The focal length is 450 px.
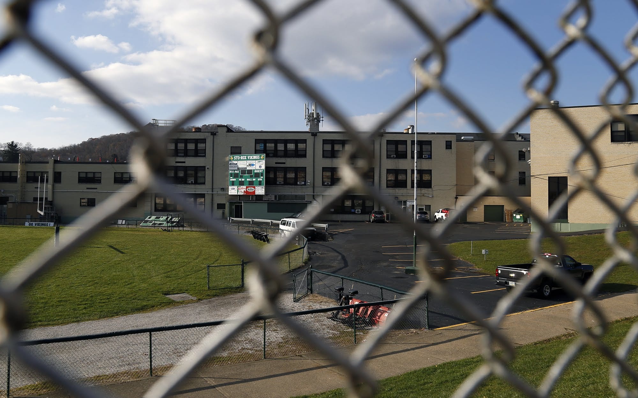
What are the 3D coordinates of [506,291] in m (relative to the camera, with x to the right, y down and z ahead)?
(7.63, 3.77, 18.33)

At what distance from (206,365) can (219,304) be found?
780 cm

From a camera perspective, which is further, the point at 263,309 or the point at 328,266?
the point at 328,266

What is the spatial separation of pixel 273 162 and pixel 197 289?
120 feet

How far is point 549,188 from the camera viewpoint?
1438 inches

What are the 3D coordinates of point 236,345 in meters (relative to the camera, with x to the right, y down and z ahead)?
(-2.05, 3.63, 11.14)

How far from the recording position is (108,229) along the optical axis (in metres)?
0.95

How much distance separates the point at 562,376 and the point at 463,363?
1.89 m

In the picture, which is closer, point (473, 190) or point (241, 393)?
point (473, 190)

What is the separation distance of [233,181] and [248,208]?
3661 mm

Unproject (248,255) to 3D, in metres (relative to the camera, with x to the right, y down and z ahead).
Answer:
(-0.13, 0.10, 0.84)

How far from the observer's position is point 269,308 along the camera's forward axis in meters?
0.88

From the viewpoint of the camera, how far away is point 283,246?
911mm

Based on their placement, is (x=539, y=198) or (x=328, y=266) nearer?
(x=328, y=266)

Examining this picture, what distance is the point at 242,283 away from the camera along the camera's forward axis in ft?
67.3

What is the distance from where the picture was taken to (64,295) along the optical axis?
59.9 ft

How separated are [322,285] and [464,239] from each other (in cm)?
2014

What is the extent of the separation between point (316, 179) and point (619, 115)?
2134 inches

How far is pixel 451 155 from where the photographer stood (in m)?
53.0

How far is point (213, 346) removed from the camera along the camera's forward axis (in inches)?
32.5

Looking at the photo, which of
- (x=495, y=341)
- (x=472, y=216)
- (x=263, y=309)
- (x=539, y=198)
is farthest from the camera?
(x=472, y=216)

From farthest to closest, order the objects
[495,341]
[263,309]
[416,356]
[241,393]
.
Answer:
[416,356]
[241,393]
[495,341]
[263,309]

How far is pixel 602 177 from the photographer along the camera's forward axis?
3105 centimetres
